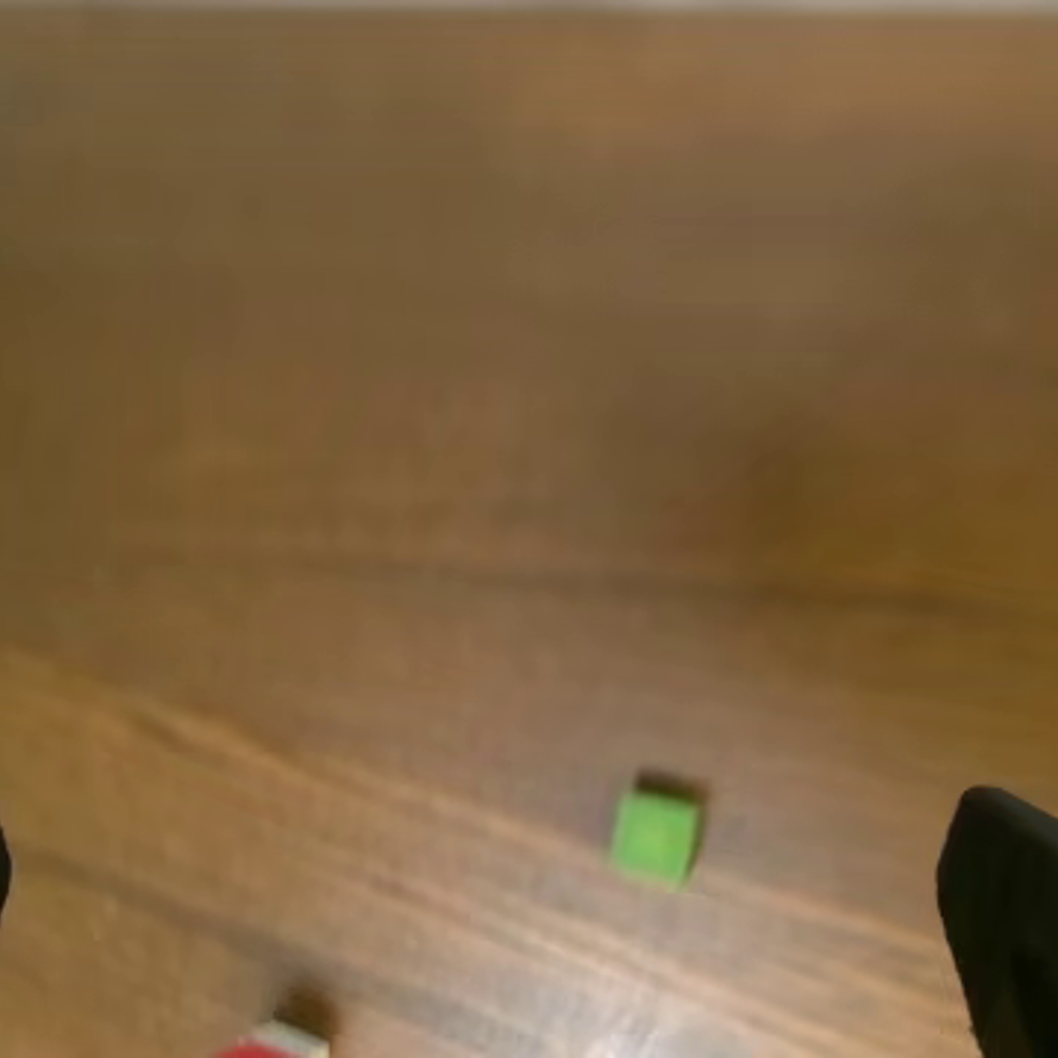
Say the depth of the green cube at (650, 830).

333 millimetres.

check: width of the green cube at (650, 830) < 40 millimetres?

Yes.

